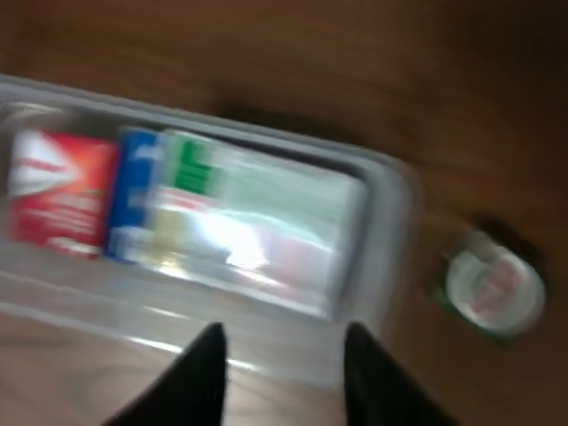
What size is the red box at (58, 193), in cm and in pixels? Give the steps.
Physical size ≈ 8.2 cm
Endpoints: (50, 246), (69, 135)
Size in pixels = √((69 - 50)² + (246 - 135)²) = 113 px
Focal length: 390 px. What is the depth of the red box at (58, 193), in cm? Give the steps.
Depth = focal length × physical size / size in pixels = 390 × 8.2 / 113 = 28.3 cm
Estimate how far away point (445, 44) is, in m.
0.276
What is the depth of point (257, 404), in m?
0.327
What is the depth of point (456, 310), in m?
0.277
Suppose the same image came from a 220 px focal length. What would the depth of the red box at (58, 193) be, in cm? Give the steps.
Depth = focal length × physical size / size in pixels = 220 × 8.2 / 113 = 16.0 cm
